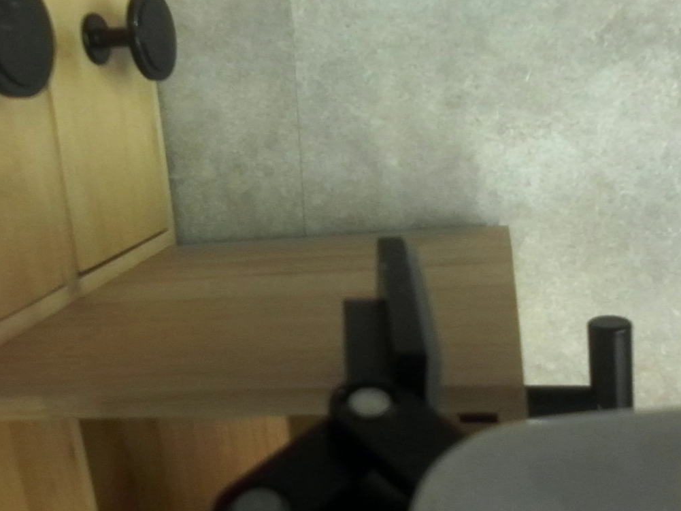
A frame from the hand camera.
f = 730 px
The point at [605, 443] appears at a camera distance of 0.079 m.
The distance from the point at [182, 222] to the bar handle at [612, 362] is 0.188 m.
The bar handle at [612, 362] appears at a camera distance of 0.211 m.
